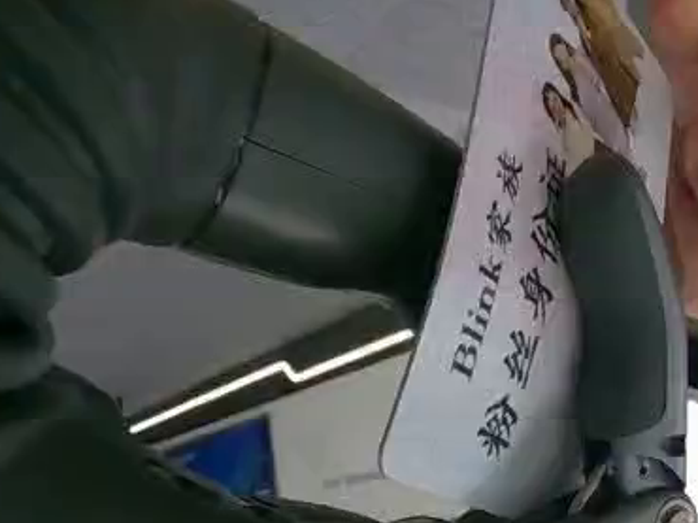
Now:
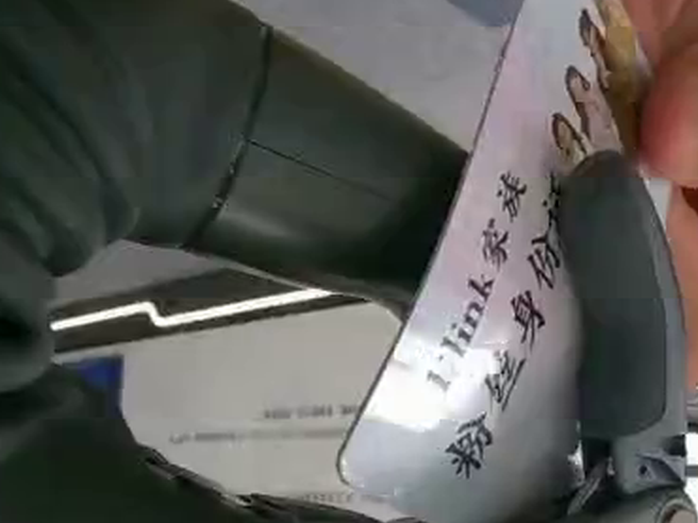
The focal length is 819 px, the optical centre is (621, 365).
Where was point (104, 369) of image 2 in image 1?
[255, 430]
